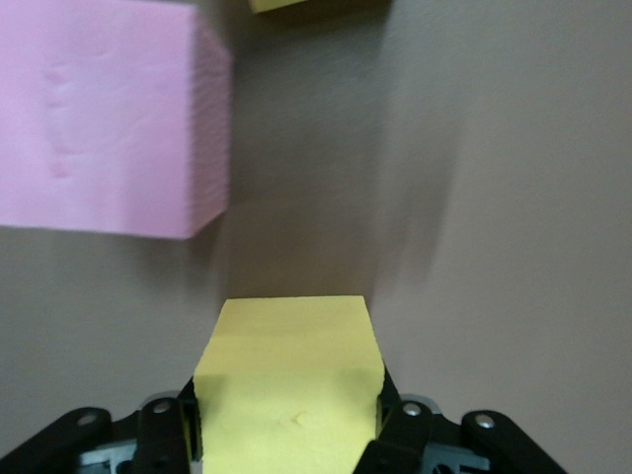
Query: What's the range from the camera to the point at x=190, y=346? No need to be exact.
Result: 18 cm
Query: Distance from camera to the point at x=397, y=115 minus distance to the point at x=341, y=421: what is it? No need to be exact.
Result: 4 cm
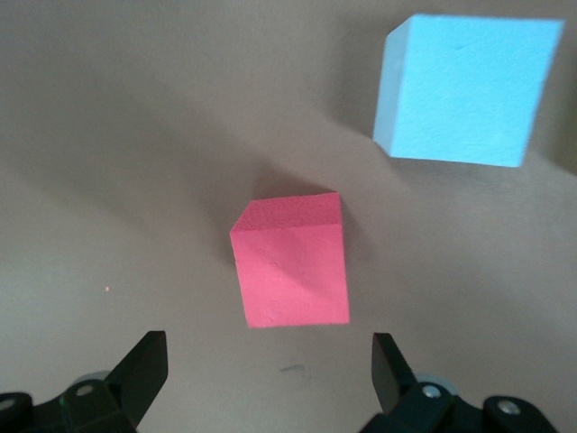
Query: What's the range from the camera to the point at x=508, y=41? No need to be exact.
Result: 14 cm
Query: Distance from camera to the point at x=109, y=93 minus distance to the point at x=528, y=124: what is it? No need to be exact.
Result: 7 cm
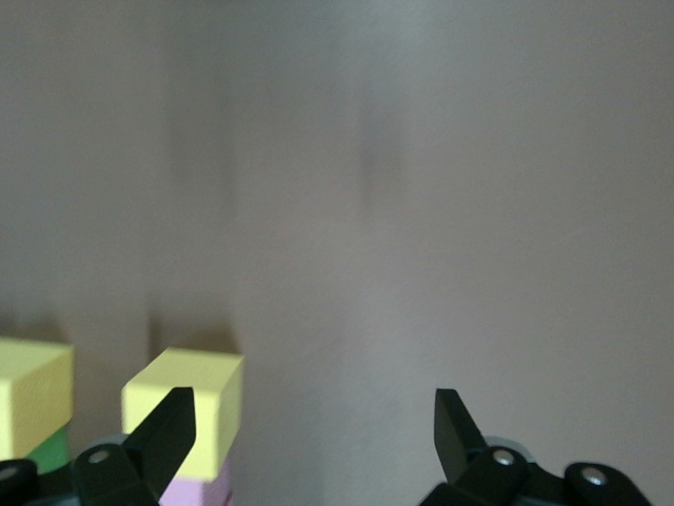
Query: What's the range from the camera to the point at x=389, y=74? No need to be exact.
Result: 28 cm
